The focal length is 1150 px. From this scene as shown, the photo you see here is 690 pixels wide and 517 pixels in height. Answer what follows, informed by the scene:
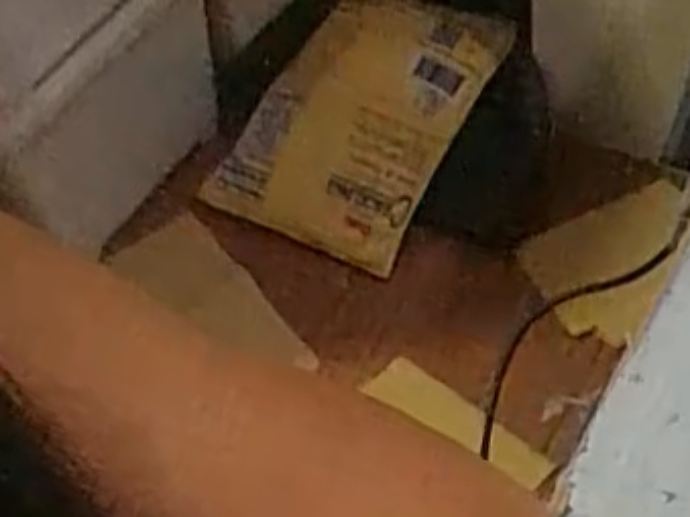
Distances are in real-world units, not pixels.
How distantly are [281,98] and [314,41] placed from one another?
0.126m

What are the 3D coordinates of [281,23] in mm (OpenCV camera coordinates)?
(-88, -332, 1632)

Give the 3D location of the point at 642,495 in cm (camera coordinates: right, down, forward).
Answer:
(11.7, 9.4, 44.4)

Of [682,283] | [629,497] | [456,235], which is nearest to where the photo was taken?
[629,497]

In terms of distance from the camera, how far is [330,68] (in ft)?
5.228

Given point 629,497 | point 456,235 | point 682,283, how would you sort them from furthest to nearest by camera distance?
point 456,235 > point 682,283 > point 629,497

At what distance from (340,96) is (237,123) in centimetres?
16.2

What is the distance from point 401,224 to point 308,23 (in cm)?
36.8

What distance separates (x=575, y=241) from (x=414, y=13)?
46.1 cm

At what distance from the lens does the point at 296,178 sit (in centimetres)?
153.8

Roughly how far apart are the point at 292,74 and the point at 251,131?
0.096 meters

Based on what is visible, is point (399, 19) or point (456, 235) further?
point (399, 19)

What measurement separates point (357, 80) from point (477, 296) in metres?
0.349

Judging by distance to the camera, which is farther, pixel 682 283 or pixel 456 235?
pixel 456 235

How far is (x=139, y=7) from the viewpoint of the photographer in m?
1.537

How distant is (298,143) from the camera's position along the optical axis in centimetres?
154.2

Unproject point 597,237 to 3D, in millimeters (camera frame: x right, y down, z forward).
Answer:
(293, -25, 1313)

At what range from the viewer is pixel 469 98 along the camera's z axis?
153.3cm

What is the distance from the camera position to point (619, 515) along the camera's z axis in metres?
0.439

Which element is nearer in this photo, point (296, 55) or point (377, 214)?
point (377, 214)

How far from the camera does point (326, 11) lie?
1.612m

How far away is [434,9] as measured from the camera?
1589mm

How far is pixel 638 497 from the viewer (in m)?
0.443
